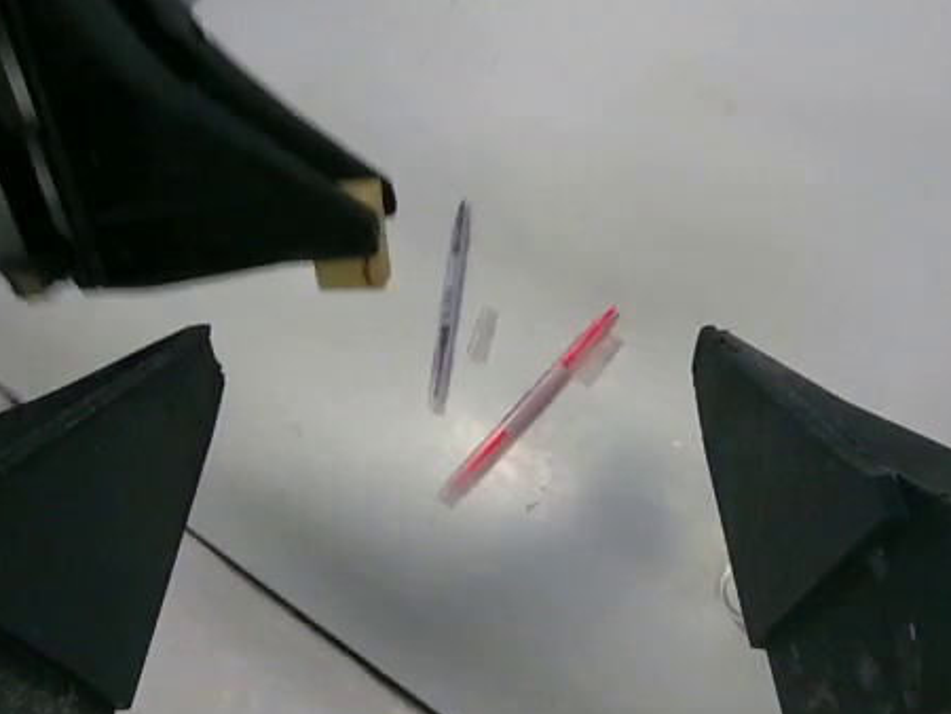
Looking down the gripper's axis, how far ahead of the tips is the pink-red pen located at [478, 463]? Tell me briefly.
Answer:
12.3 cm in the pointing direction.
How big is the sideways gap from the hand to the pink-red pen, and which way? Answer in a sentence.
Answer:
That's 0.1 cm right.
